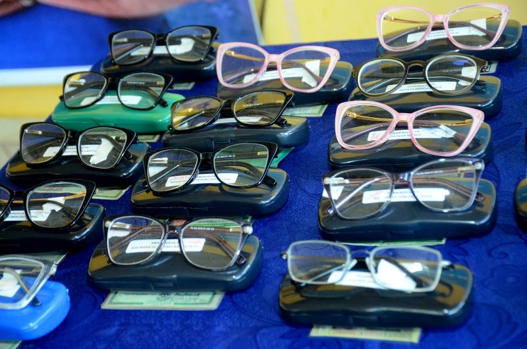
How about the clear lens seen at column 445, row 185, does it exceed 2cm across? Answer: Yep
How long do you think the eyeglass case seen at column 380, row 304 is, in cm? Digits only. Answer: 15.9
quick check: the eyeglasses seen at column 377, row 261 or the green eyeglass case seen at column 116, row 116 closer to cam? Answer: eyeglasses
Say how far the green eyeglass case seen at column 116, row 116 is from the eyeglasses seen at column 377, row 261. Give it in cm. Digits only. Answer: 43.4
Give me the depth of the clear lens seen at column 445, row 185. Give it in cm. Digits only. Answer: 94.4
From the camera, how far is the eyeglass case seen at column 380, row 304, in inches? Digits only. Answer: 33.9
